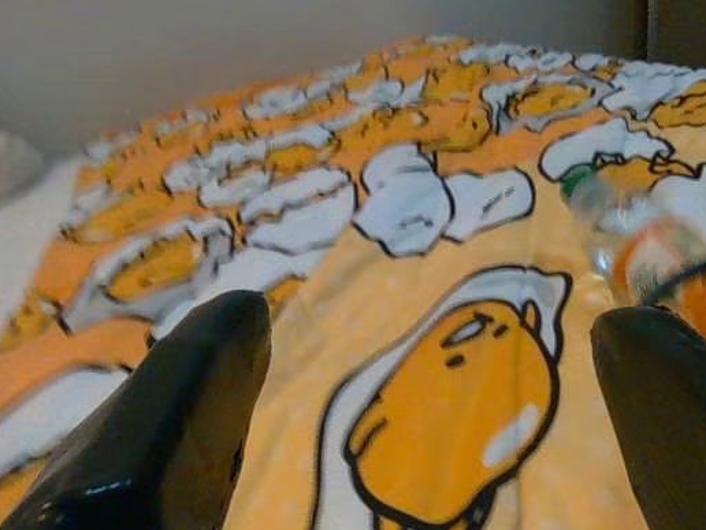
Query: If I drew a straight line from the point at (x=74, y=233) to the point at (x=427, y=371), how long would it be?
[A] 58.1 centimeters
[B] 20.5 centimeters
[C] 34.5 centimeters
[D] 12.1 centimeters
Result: A
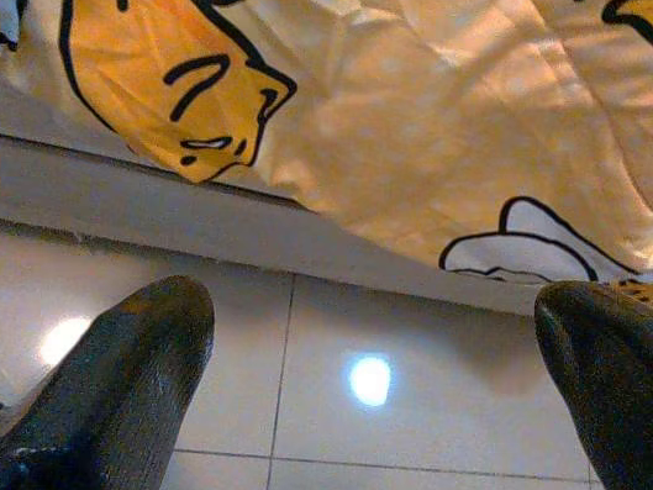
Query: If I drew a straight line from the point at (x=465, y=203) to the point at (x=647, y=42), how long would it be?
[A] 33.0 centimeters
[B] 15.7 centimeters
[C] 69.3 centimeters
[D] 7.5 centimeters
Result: B
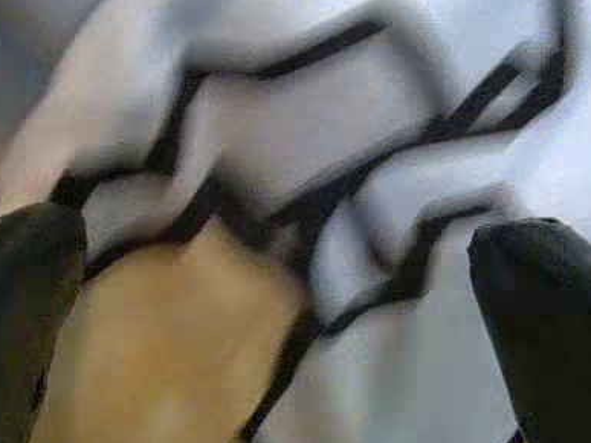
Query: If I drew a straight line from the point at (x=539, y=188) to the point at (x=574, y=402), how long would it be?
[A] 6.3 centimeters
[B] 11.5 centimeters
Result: A
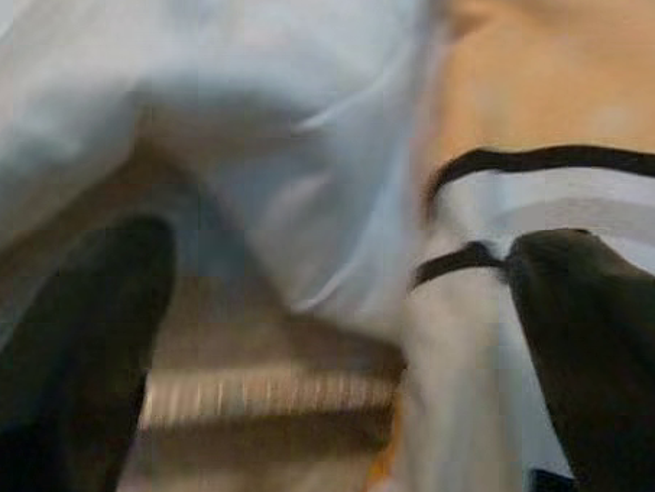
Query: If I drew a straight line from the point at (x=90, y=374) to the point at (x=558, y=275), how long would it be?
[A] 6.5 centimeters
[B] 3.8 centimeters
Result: A
